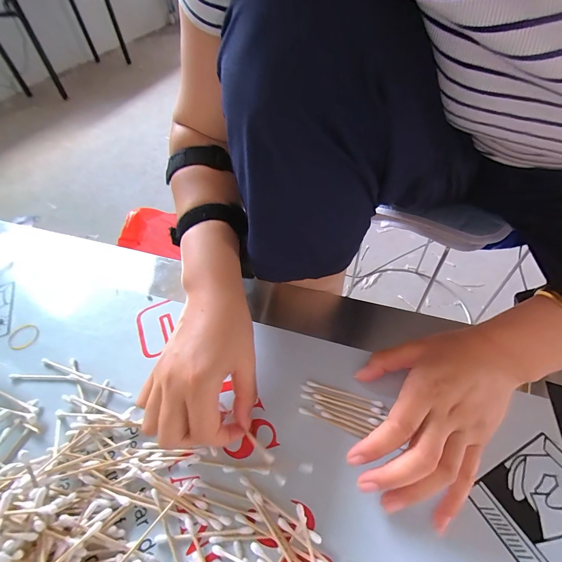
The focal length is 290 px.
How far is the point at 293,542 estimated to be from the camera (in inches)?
8.20

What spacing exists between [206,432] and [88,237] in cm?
127.6

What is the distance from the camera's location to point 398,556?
204 millimetres

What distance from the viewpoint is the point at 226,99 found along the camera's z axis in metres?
0.201

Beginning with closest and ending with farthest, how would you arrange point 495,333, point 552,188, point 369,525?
point 369,525 → point 495,333 → point 552,188

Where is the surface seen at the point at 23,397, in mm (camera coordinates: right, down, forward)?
(-254, 115, 291)

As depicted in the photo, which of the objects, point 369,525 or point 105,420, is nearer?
point 369,525

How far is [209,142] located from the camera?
12.28 inches

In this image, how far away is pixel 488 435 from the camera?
234mm

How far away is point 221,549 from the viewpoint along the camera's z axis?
208 millimetres

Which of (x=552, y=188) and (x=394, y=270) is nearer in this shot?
(x=552, y=188)

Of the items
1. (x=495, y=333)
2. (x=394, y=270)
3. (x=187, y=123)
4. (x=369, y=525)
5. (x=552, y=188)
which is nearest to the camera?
(x=369, y=525)

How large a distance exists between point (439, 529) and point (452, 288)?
32.08 inches

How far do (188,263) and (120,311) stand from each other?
0.140 m

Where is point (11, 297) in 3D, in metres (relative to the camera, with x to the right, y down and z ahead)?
(-0.350, 0.021, 0.382)

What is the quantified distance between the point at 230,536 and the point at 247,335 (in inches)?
5.69

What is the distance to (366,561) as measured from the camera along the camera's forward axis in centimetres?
20.3

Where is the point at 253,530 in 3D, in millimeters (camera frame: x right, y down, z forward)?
(-20, 183, 216)

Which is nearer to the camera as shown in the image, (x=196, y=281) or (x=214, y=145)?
(x=196, y=281)

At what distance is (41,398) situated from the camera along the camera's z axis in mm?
288

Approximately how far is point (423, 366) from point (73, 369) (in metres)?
0.337

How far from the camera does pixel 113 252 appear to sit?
0.450 m

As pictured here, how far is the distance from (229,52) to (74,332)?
321 millimetres
